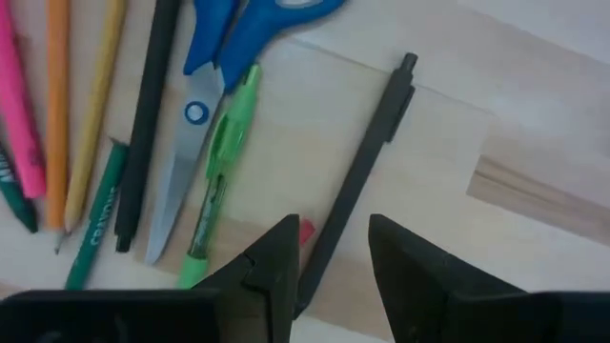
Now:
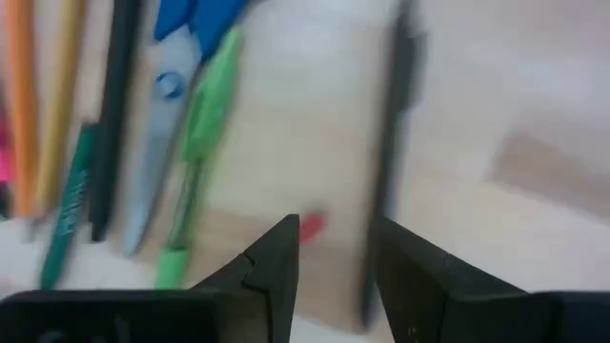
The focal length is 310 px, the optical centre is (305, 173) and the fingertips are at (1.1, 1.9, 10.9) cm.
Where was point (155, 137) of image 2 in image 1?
[182, 156]
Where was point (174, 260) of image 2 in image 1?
[194, 268]
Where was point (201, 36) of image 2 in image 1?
[225, 71]
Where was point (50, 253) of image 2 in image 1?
[76, 263]
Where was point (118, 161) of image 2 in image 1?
[146, 178]
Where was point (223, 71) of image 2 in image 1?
[245, 102]
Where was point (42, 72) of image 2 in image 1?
[77, 96]
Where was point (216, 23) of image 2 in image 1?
[240, 61]
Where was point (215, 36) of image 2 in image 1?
[238, 71]
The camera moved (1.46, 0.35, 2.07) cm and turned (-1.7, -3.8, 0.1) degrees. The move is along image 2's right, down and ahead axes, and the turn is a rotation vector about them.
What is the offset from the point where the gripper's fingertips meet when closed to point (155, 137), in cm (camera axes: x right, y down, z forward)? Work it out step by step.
In image 1: (182, 156)
Lens distortion: small
With the camera's turn undone = (182, 156) rotated by (1.7, 3.8, -0.1) degrees = (205, 147)
Disparity in x = 205 - 155 = 50 px
Pixels from centre = 205 - 305 = -100 px
Depth = (focal length × move right - pixels from centre × move ahead) / disparity = (310 × 1.46 - (-100) × 2.07) / 50 = (452.6 - (-207)) / 50 = 659.6 / 50 = 13.2 cm
Right of the camera = (x - centre x) × depth / focal length = (155 - 305) × 13.2 / 310 = -6.4 cm
Down from the camera = (y - centre y) × depth / focal length = (137 - 173) × 13.2 / 310 = -1.5 cm
Offset = (right, down, depth) - fingertips = (-6.4, -1.5, 13.2) - (1.1, 1.9, 10.9) = (-7.5, -3.4, 2.3) cm
Between the fingers? no
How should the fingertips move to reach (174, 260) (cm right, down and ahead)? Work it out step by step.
In image 1: (194, 268)
Lens distortion: small
With the camera's turn undone = (194, 268) rotated by (1.7, 3.8, -0.1) degrees = (218, 256)
Disparity in x = 218 - 174 = 44 px
Pixels from centre = 218 - 305 = -87 px
Depth = (focal length × move right - pixels from centre × move ahead) / disparity = (310 × 1.46 - (-87) × 2.07) / 44 = (452.6 - (-180.09)) / 44 = 632.69 / 44 = 14.4 cm
Right of the camera = (x - centre x) × depth / focal length = (174 - 305) × 14.4 / 310 = -6.1 cm
Down from the camera = (y - centre y) × depth / focal length = (260 - 173) × 14.4 / 310 = 4.0 cm
Offset = (right, down, depth) - fingertips = (-6.1, 4.0, 14.4) - (1.1, 1.9, 10.9) = (-7.2, 2.1, 3.5) cm
Between the fingers? no
